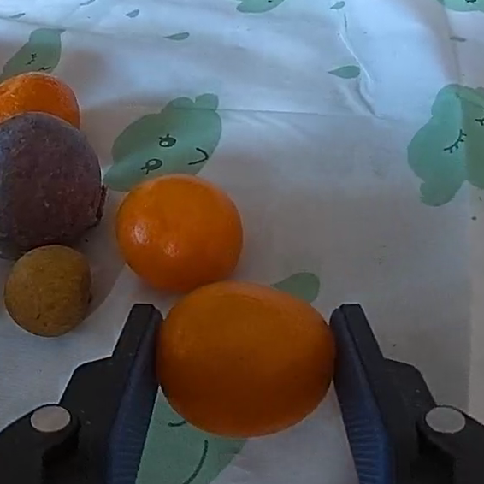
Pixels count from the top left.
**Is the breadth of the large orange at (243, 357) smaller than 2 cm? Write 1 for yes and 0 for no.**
0

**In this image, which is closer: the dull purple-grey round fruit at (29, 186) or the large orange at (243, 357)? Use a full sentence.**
When the dull purple-grey round fruit at (29, 186) and the large orange at (243, 357) are compared by distance to the camera, the closer is the large orange.

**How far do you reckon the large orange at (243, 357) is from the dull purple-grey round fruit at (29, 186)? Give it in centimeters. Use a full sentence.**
A straight line from the large orange at (243, 357) to the dull purple-grey round fruit at (29, 186) would be 8.5 cm long.

